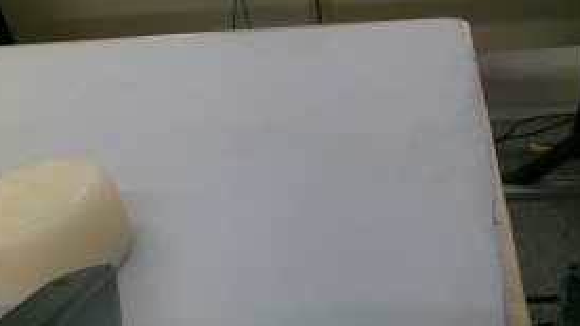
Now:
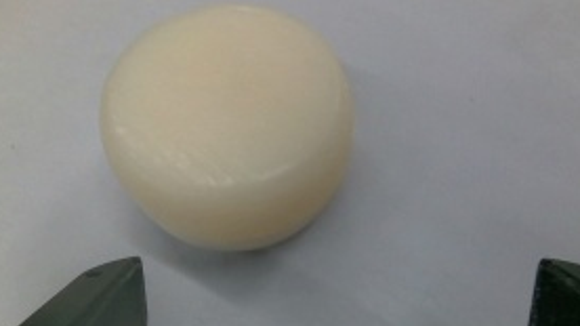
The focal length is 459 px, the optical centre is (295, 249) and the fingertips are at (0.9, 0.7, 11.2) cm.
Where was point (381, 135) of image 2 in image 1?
[161, 216]
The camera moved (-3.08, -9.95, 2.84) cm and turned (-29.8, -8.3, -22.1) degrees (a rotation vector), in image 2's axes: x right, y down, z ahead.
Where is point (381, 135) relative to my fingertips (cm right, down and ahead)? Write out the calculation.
Same point in image 1: (161, 216)
Lens distortion: small
Without the rotation = (161, 216) rotated by (29.8, 8.3, 22.1) degrees = (287, -97)
Parallax in y = -97 - 135 = -232 px
Pixels from centre = -97 - 249 = -346 px
Depth = (focal length * move down - pixels from centre * move ahead) / parallax = (459 * (-9.95) - (-346) * 2.84) / (-232) = (-4567.05 - (-982.64)) / (-232) = -3584.41 / (-232) = 15.5 cm
Right of the camera = (x - centre x) * depth / focal length = (381 - 295) * 15.5 / 459 = 2.9 cm
Down from the camera = (y - centre y) * depth / focal length = (135 - 249) * 15.5 / 459 = -3.8 cm
Offset = (right, down, depth) - fingertips = (2.9, -3.8, 15.5) - (0.9, 0.7, 11.2) = (2.0, -4.5, 4.3) cm
Between the fingers? no
